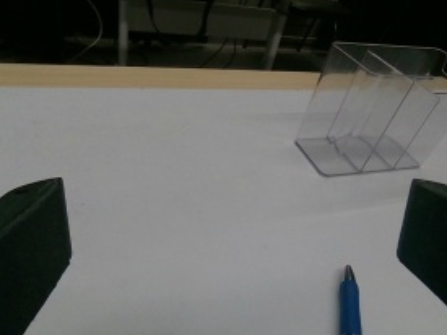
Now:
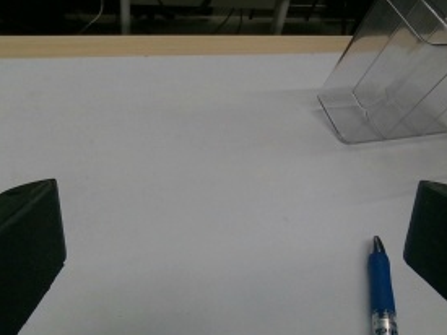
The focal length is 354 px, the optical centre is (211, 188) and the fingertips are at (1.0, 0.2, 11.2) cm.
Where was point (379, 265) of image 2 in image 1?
[349, 292]
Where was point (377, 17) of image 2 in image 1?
[338, 59]
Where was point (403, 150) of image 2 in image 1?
[378, 183]
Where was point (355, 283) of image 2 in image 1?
[327, 309]
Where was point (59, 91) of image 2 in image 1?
[58, 120]
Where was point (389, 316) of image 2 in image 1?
out of view
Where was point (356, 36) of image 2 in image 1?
[323, 75]
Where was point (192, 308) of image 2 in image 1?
[175, 328]
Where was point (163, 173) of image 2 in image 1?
[153, 200]
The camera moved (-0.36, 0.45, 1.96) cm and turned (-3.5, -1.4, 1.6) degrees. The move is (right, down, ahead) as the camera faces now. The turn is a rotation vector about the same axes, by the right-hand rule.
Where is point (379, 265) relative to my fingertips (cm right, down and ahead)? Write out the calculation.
Match in image 1: (349, 292)
Lens distortion: small
Without the rotation = (349, 292) rotated by (3.5, 1.4, -1.6) degrees = (359, 266)
Shift in x = 359 - 379 = -20 px
Pixels from centre = 359 - 211 = 148 px
Depth = (focal length * move right - pixels from centre * move ahead) / shift = (354 * (-0.36) - 148 * 1.96) / (-20) = (-127.44 - 290.08) / (-20) = -417.52 / (-20) = 20.9 cm
Right of the camera = (x - centre x) * depth / focal length = (379 - 211) * 20.9 / 354 = 9.9 cm
Down from the camera = (y - centre y) * depth / focal length = (265 - 188) * 20.9 / 354 = 4.5 cm
Offset = (right, down, depth) - fingertips = (9.9, 4.5, 20.9) - (1.0, 0.2, 11.2) = (8.9, 4.3, 9.7) cm
Would closing now pinch that exact spot? no
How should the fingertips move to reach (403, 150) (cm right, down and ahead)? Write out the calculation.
Match in image 1: (378, 183)
Lens distortion: small, but the point shifts too little to triangulate reliably
Depth by eye: about 30.8 cm
Right of the camera: about 16.9 cm
Down from the camera: about -3.4 cm
Offset = (right, down, depth) - fingertips = (16.9, -3.4, 30.8) - (1.0, 0.2, 11.2) = (15.9, -3.6, 19.6) cm
Would closing now pinch that exact spot? no
